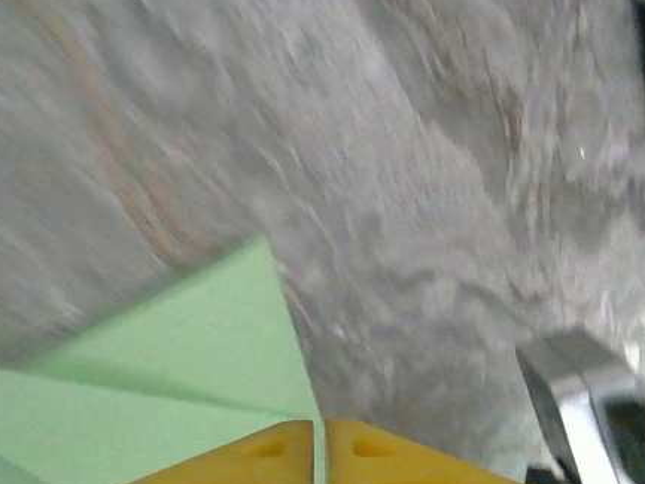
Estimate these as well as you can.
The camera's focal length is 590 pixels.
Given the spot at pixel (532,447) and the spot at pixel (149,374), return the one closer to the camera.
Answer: spot at pixel (149,374)
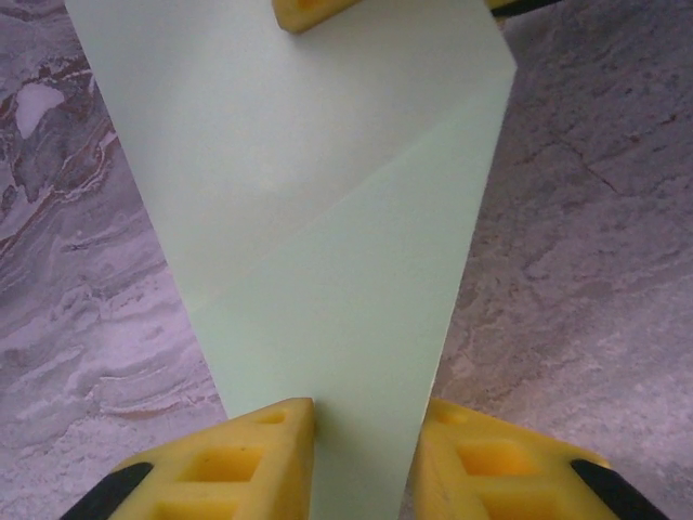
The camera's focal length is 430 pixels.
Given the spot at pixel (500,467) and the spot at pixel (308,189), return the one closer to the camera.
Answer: spot at pixel (500,467)
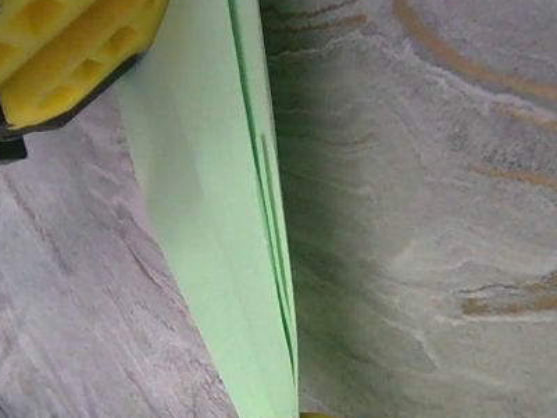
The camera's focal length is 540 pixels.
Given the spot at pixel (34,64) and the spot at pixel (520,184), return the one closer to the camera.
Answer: spot at pixel (520,184)
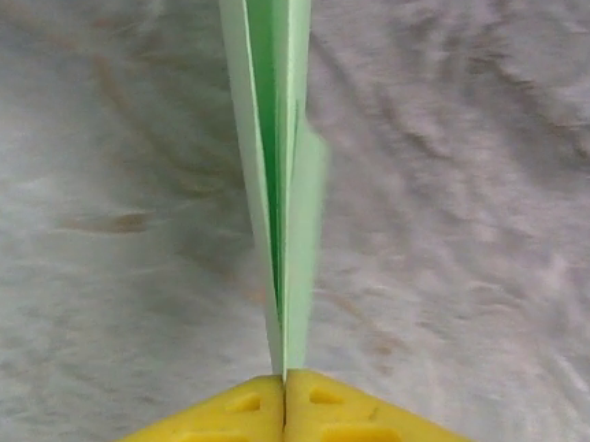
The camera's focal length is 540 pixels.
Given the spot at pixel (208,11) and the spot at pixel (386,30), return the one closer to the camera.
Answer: spot at pixel (208,11)
